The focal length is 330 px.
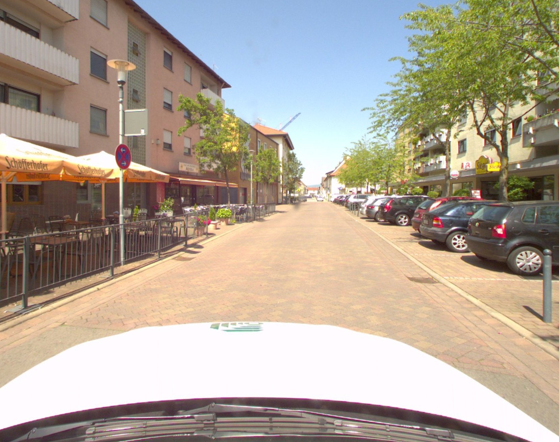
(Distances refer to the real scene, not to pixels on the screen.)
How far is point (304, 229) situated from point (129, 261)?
8.71 meters

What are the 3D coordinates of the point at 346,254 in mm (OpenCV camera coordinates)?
(1736, 872, 9370)

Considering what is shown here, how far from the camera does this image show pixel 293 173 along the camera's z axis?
52.8 meters

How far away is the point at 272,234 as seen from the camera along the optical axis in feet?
43.7

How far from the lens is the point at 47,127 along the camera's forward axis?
11.7 m

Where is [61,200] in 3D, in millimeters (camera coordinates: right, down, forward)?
(-9734, -855, 13293)

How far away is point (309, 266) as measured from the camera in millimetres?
7531

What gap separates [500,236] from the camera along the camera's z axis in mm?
7536

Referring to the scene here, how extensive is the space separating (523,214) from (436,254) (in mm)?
2350

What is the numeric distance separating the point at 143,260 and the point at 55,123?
8.78m

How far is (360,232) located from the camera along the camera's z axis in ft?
48.1

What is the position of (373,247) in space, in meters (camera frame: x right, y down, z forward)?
(2.77, 0.79, 10.70)

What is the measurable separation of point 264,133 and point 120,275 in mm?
50896

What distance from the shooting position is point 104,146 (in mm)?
15679

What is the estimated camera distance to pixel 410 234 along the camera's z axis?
1393 cm

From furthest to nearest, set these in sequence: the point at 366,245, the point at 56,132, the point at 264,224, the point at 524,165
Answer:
the point at 524,165, the point at 264,224, the point at 56,132, the point at 366,245

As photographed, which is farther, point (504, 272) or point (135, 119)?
point (504, 272)

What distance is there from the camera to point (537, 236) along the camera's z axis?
24.0ft

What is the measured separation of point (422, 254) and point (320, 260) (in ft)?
10.0

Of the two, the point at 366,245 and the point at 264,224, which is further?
the point at 264,224

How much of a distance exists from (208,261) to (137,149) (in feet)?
45.4

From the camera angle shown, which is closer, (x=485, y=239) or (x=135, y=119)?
(x=135, y=119)

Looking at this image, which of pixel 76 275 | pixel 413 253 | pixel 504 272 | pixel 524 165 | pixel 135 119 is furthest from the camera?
pixel 524 165
